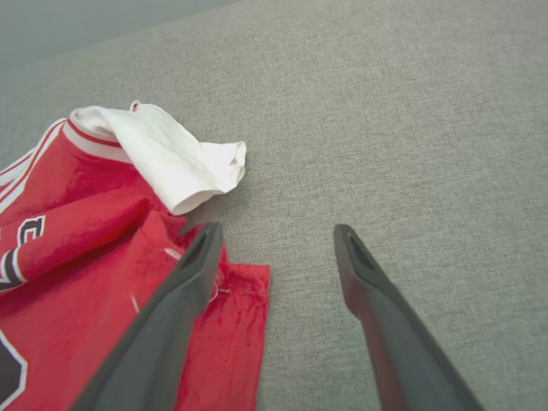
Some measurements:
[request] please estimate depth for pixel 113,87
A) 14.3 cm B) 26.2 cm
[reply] B)
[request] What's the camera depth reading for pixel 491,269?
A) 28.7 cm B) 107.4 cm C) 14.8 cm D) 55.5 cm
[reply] C)
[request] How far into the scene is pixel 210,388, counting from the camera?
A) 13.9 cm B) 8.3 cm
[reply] A)
